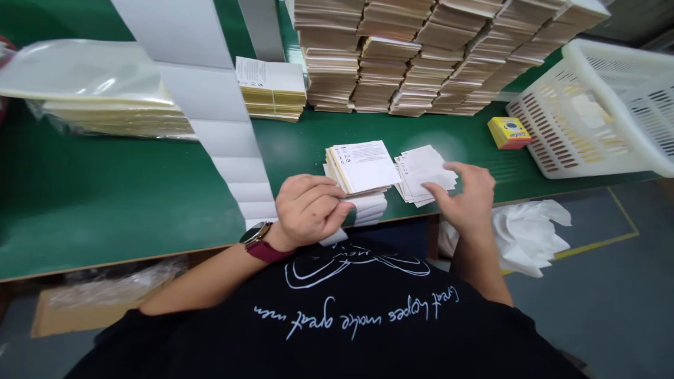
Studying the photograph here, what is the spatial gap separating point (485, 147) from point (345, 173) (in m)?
0.373

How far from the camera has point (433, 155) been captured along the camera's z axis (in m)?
0.348

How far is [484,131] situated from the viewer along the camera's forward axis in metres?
0.409

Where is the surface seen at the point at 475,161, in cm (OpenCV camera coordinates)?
(29.9, -7.9, 36.4)

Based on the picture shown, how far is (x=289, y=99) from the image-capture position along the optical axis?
28.9 cm

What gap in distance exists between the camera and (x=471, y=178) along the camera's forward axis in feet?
0.768

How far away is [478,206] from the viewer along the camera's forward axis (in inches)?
8.88

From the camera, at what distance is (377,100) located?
0.356 metres

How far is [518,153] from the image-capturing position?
0.401 m

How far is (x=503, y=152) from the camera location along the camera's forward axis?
1.292ft

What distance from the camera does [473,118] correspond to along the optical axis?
0.420 meters

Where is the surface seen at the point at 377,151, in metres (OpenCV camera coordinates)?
(0.059, -0.072, 0.262)

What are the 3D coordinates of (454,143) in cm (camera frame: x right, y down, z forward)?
(26.0, -13.6, 37.9)

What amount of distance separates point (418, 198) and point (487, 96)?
12.86 inches

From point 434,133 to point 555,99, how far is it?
25.0 cm

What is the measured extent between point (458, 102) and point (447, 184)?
0.793 ft
